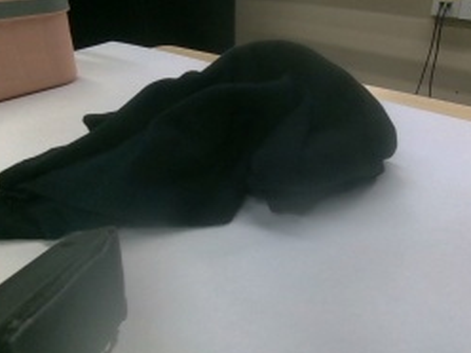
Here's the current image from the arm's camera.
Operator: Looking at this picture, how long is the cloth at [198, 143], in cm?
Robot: 24.3 centimetres end to end.
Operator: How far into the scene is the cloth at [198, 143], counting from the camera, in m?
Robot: 0.254 metres or so.
